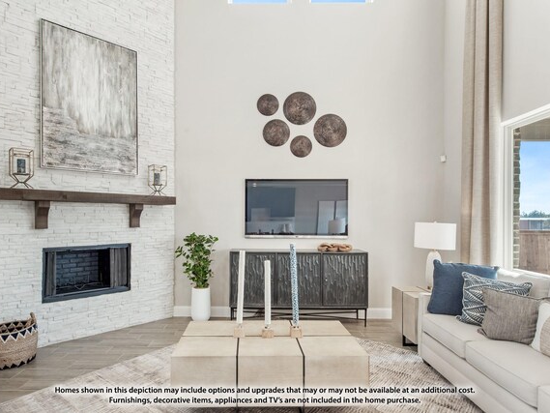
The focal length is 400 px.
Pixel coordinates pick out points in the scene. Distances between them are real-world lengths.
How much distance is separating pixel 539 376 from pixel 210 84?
4498mm

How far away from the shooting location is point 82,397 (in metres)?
2.76

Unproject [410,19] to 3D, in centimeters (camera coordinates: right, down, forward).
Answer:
(174, -240, 515)

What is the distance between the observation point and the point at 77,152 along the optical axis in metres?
4.12

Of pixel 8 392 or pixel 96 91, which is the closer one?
pixel 8 392

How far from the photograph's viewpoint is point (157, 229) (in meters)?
4.90

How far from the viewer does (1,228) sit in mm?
3602

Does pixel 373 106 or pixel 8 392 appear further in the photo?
pixel 373 106

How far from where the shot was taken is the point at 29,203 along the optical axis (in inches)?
149

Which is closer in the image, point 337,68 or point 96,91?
point 96,91

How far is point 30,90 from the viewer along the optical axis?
3.81 meters

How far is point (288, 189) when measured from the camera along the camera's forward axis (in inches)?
200

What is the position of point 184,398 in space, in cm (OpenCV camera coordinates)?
(-55, 115, 236)

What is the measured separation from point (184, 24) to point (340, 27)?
6.66 feet

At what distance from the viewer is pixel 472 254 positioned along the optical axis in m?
4.05

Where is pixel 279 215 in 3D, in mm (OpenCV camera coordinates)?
(60, 112, 5081)

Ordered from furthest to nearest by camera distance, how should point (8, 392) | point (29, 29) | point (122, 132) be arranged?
point (122, 132) > point (29, 29) > point (8, 392)

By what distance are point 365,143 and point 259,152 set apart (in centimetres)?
138

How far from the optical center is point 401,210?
512 cm

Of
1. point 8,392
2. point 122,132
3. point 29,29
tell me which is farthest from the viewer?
point 122,132

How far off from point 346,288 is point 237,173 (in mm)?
1973

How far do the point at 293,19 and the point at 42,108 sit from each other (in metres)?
3.20

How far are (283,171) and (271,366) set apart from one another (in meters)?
3.10
